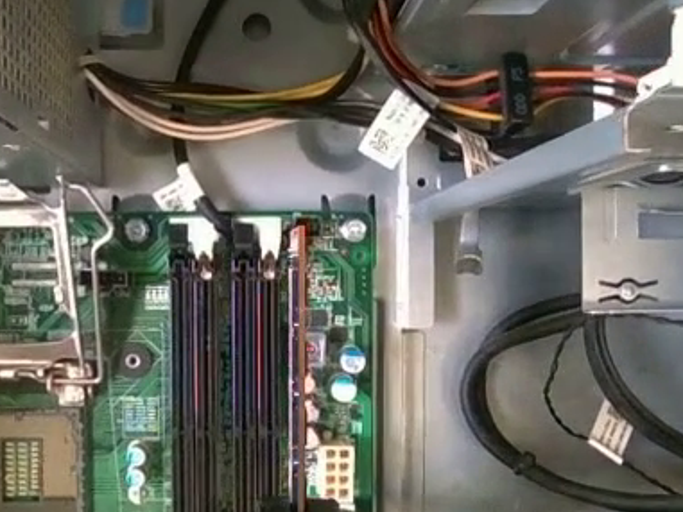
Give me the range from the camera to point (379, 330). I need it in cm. 25.1
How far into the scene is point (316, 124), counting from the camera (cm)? 25.2
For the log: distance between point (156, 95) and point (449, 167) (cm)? 10.1
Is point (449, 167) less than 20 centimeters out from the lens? no
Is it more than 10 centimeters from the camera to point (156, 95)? yes
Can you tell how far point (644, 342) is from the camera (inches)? 10.4
